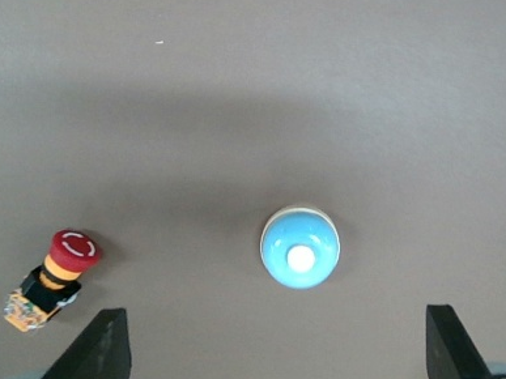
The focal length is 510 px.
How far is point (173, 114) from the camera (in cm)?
40.5
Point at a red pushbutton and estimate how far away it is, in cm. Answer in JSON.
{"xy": [73, 250], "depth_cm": 38.5}
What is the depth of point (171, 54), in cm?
40.2
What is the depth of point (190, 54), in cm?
40.3
